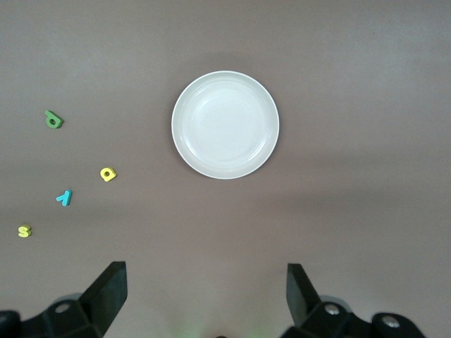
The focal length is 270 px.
1. to point at the beige plate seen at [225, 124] how must the gripper move in left right and up down
1) right by 1cm, down by 10cm
2) right by 1cm, up by 10cm
2)
2. Would the gripper still be short of the beige plate after advancing 20cm in the direction it points?
1) No
2) Yes
2)
